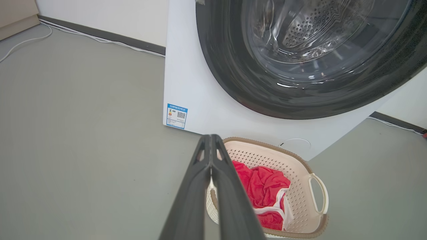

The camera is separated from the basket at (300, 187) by fifty-three centimetres.
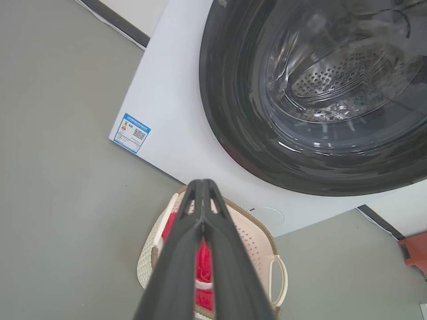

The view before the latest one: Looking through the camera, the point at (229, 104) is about fifty-five centimetres away.
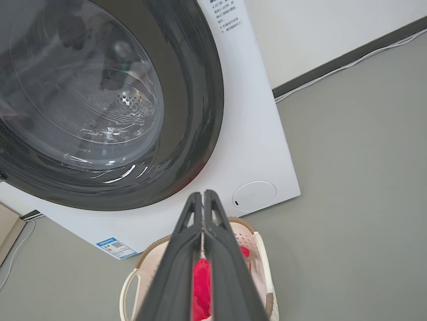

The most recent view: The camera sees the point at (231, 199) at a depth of fifty-nine centimetres.
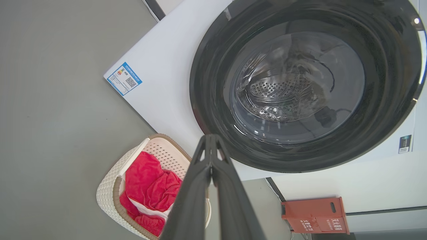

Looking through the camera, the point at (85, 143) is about forty-six centimetres away.
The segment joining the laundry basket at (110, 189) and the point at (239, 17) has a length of fifty centimetres.
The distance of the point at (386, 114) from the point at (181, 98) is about fifty-five centimetres.
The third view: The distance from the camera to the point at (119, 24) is thirty-four centimetres.
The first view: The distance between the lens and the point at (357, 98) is forty-two centimetres.
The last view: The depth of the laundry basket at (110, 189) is thirty-nine centimetres.
